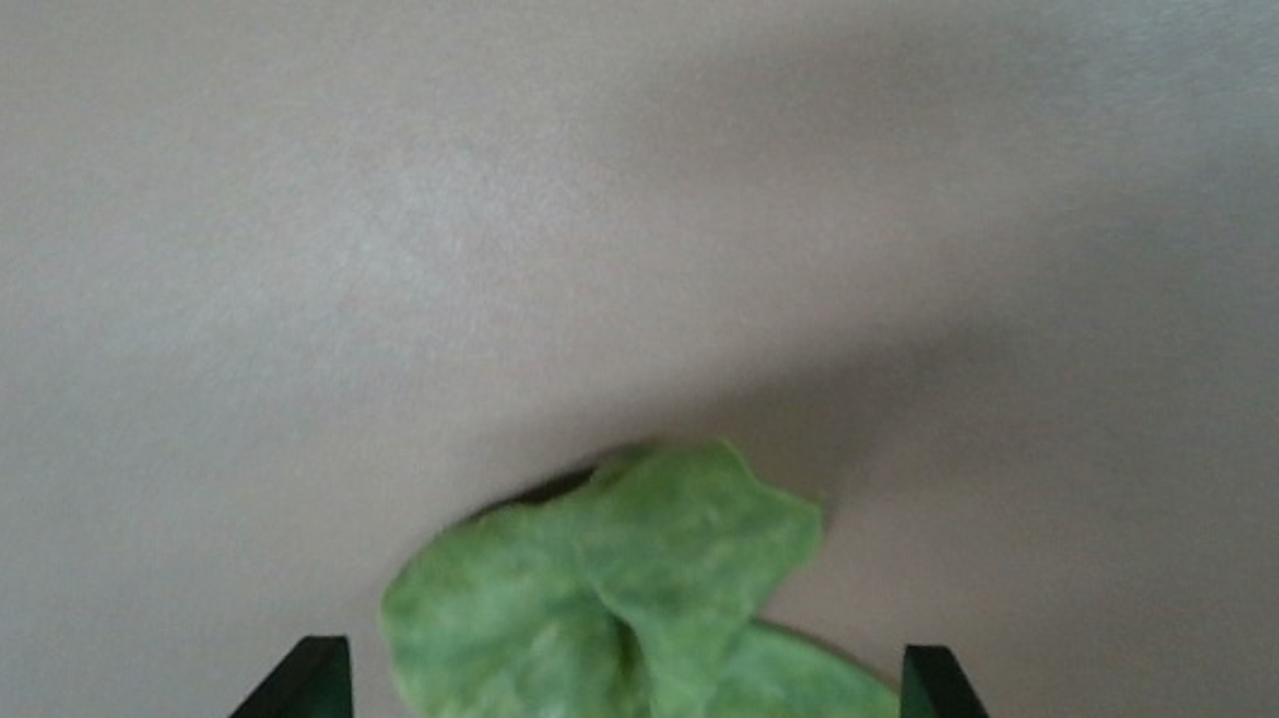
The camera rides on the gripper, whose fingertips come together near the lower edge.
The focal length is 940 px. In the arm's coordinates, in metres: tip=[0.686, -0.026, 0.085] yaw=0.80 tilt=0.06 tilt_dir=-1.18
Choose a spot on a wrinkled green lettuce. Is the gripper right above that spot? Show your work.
Wrinkled green lettuce: pixel (579, 618)
Going straight down, the gripper lands at: (649, 564)
Gap right in the image ≈ -0.018 m
Gap up in the image ≈ -0.015 m
Image right, in the arm's axes = (cos(yaw), sin(yaw)) = (cos(0.80), sin(0.80)) = (0.697, 0.717)
Image up, in the arm's axes = (-sin(yaw), cos(yaw)) = (-0.717, 0.697)
Move = gap right · image right + gap up · image up = -0.018 · (0.697, 0.717) + (-0.015) · (-0.717, 0.697) = (-0.002, -0.023) m
Goal = tip + move = (0.686, -0.026) + (-0.002, -0.023) = (0.684, -0.049) m
Distance to move = √((-0.002)² + (-0.023)²) = 0.023 m
Lined up (within 0.02 m)? 0.023 ≥ 0.02, so no
